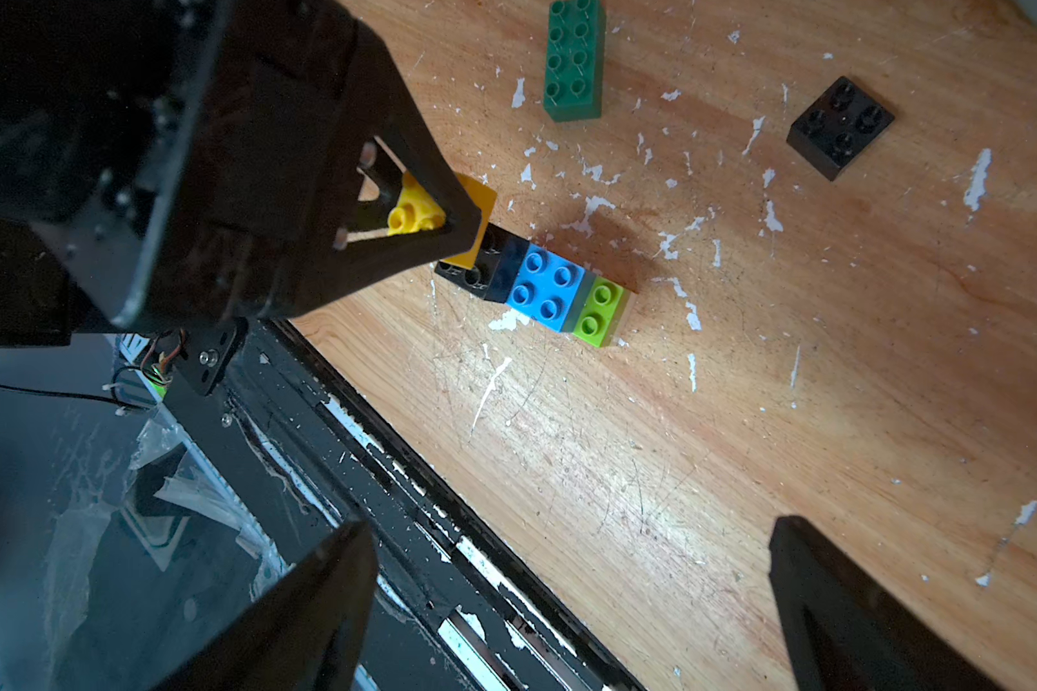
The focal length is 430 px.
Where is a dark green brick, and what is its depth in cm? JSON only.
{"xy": [574, 58], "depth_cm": 25.6}
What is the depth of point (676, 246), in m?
0.25
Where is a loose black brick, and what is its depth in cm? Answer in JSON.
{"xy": [840, 125], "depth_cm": 20.9}
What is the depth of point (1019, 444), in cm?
19.1
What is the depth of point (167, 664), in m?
0.36
